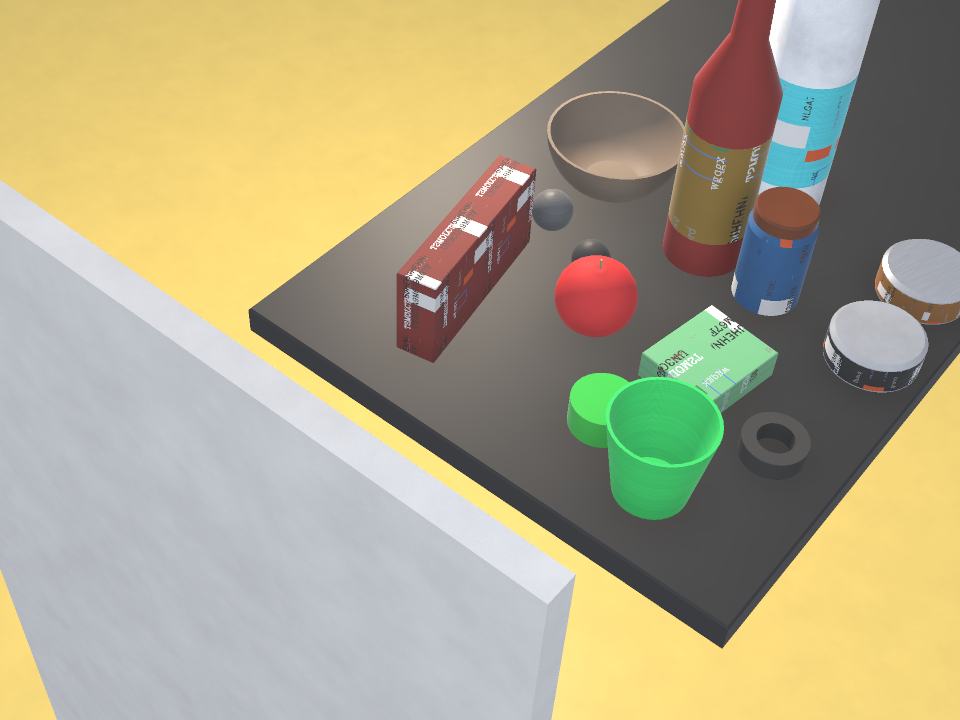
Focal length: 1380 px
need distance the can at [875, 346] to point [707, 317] 0.14 m.
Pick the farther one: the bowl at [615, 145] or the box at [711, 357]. The bowl.
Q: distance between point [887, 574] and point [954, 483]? 0.21 m.
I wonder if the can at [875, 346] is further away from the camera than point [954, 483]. No.
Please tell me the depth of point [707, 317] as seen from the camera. 1.20 m.
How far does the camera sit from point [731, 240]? 1.25 m.
